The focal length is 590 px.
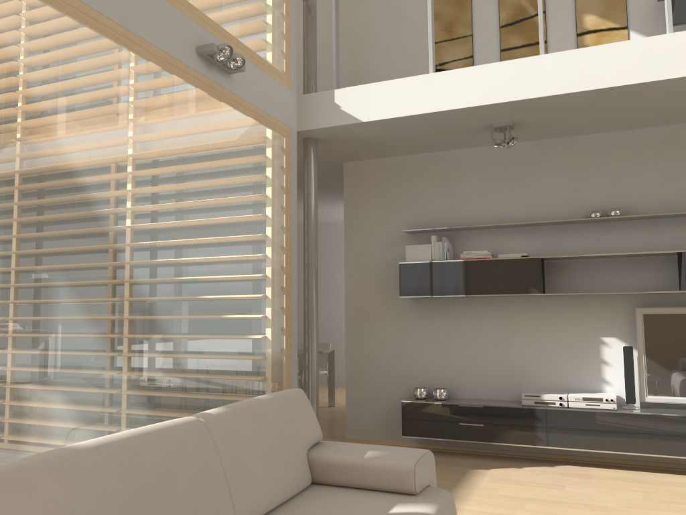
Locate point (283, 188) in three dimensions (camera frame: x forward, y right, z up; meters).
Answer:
(4.60, -0.46, 0.54)

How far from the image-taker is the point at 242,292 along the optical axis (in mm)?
3995

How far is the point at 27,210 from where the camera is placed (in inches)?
98.1

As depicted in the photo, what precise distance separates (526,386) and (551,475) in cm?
82

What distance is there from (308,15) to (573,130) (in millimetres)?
2444

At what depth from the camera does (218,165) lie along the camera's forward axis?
380 cm

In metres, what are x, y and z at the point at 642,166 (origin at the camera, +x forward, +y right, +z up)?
(4.84, 2.44, 0.74)

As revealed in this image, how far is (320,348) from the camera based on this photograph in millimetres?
8180

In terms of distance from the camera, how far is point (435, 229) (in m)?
5.26

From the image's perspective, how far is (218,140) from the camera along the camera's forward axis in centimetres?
382

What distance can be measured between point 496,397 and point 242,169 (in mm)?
2909

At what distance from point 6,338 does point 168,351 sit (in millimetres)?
996

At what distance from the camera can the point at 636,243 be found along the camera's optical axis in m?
4.81

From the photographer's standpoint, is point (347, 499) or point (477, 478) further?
point (477, 478)

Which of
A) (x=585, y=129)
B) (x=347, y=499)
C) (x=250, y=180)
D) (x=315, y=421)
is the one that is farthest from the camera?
(x=585, y=129)

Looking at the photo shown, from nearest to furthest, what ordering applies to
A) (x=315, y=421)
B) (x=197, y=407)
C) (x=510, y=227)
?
(x=315, y=421), (x=197, y=407), (x=510, y=227)

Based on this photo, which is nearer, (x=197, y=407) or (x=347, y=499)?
(x=347, y=499)

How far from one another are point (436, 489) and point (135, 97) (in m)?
2.47

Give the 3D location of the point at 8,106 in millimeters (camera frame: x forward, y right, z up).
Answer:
(2434, -1371, 619)

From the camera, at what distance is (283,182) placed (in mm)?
4608

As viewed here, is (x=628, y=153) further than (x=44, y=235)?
Yes

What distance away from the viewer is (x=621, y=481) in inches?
168

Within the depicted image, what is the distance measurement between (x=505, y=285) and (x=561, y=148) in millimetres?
1302
